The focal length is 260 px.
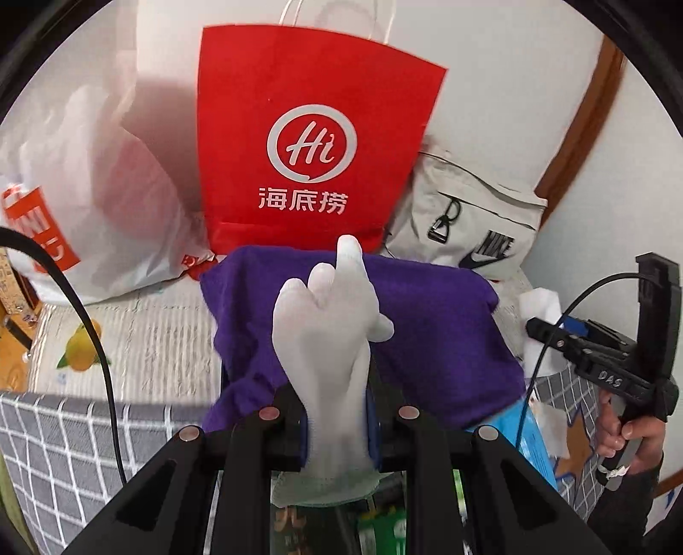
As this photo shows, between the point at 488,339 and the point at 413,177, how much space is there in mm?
238

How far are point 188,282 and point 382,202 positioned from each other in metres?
0.246

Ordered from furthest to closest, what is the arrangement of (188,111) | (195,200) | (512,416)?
1. (195,200)
2. (188,111)
3. (512,416)

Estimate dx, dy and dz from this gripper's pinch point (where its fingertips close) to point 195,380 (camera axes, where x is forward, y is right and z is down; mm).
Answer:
(87, -136, 46)

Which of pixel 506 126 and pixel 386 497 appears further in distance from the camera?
pixel 506 126

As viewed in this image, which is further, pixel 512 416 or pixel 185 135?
pixel 185 135

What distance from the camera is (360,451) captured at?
0.080 m

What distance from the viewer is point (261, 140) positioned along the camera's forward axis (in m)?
0.204

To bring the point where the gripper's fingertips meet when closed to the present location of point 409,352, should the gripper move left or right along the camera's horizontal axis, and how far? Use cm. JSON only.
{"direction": "right", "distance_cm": 8.2}

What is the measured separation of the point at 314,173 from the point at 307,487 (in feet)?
0.836

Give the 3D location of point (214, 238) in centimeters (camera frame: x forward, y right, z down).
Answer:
(29.3, -15.1, -7.2)

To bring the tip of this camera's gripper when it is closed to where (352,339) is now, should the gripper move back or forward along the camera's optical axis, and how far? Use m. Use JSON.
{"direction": "back", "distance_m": 0.027}

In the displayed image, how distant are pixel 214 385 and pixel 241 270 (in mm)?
123

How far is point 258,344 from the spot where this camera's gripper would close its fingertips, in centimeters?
14.0

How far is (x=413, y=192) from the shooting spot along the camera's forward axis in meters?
0.318

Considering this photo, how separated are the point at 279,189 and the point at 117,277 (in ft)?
0.646

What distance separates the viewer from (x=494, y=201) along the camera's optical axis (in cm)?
32.5

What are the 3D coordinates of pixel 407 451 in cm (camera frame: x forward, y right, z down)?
(6.6, 2.1, 4.6)

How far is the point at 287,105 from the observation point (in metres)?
0.181

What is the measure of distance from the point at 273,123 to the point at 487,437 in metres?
0.258

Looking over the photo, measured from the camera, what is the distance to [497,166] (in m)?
0.436

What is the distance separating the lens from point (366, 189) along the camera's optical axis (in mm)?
269

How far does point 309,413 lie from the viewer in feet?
0.277

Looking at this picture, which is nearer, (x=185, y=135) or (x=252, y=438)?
(x=252, y=438)

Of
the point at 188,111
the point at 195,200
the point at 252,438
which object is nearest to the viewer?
the point at 252,438

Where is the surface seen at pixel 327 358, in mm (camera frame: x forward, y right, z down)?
(96, -3, 23)

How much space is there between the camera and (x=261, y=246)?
0.288 metres
